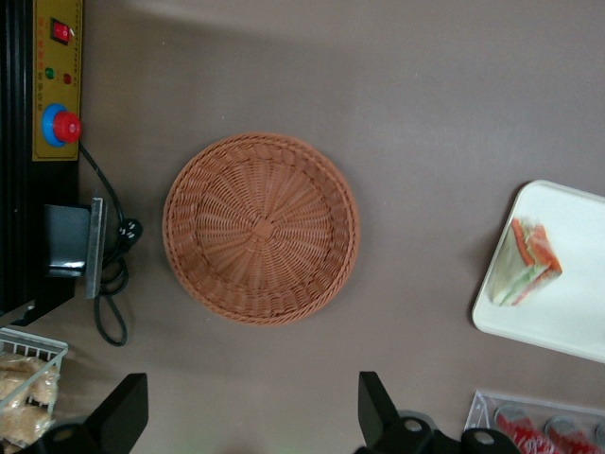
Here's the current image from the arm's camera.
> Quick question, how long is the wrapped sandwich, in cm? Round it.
14
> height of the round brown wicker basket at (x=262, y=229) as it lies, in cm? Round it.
6
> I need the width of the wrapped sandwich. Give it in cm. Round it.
10
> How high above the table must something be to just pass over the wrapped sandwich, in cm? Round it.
10
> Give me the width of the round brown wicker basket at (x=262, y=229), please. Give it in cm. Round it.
29
